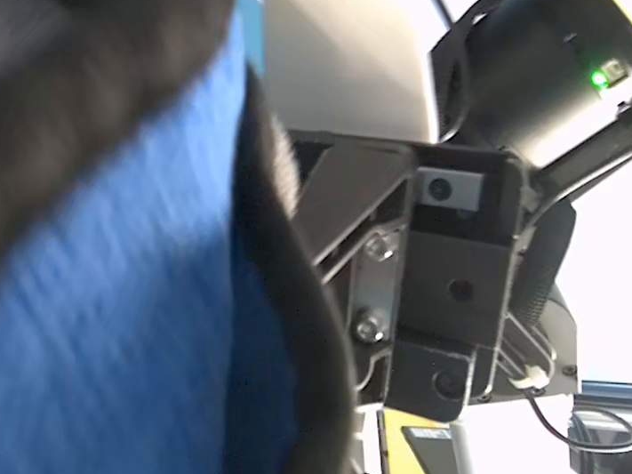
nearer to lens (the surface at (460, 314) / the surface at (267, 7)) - the surface at (267, 7)
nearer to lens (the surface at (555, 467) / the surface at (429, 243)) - the surface at (429, 243)
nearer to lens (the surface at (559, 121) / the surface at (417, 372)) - the surface at (417, 372)
